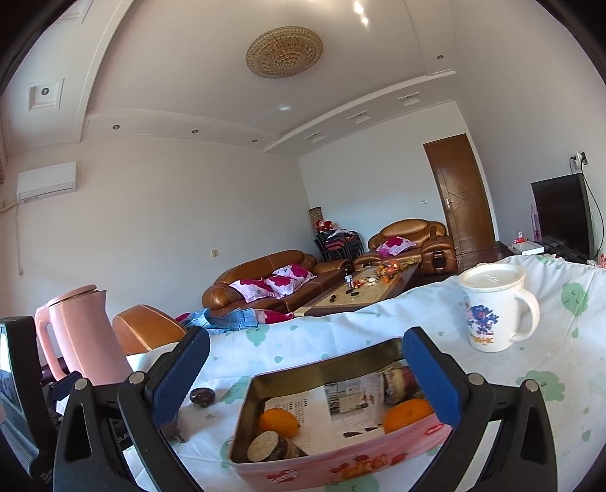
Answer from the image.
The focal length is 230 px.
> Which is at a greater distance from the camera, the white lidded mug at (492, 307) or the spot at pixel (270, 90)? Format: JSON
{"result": "spot at pixel (270, 90)"}
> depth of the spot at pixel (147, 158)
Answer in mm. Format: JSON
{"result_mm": 2237}
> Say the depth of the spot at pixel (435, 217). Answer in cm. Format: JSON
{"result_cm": 365.8}
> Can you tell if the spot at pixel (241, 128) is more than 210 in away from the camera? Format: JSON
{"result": false}
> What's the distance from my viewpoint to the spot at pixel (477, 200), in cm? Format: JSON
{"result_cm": 321.6}
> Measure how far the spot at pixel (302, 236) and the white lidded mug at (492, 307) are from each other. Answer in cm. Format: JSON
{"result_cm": 431.9}
